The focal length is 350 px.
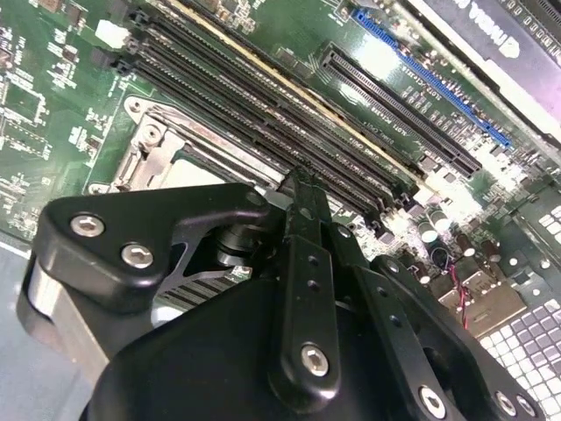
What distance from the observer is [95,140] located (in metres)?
0.169

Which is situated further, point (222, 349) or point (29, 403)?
point (29, 403)

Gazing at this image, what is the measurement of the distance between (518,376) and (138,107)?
0.218 meters

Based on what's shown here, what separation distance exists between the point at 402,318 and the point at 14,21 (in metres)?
0.183

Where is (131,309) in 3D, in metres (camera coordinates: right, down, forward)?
(-0.029, 0.020, 0.069)

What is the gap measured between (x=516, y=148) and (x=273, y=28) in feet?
0.413

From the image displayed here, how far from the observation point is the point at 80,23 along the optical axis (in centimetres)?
14.1

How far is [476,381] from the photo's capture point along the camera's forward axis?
8.0 centimetres

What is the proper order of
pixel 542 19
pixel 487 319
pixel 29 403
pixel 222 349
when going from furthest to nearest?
pixel 487 319 → pixel 29 403 → pixel 542 19 → pixel 222 349

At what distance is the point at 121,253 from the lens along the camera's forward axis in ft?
0.224

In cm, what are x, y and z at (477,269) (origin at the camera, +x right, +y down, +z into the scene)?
(10.9, 3.3, 18.9)

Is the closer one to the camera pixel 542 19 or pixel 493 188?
pixel 542 19

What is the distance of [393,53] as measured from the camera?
14.3 cm

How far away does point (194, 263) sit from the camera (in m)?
0.103

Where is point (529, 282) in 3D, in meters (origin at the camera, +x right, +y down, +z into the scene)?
(0.128, 0.038, 0.176)

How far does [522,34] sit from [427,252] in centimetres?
14.3

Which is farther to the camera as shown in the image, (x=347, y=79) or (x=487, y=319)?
(x=487, y=319)

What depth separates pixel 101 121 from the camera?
16.4 cm

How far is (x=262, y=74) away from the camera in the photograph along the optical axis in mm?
147

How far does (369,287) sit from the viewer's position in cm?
9.1

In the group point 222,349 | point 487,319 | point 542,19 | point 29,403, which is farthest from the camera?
point 487,319

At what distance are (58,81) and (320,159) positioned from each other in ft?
0.409

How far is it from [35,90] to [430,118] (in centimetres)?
18.1
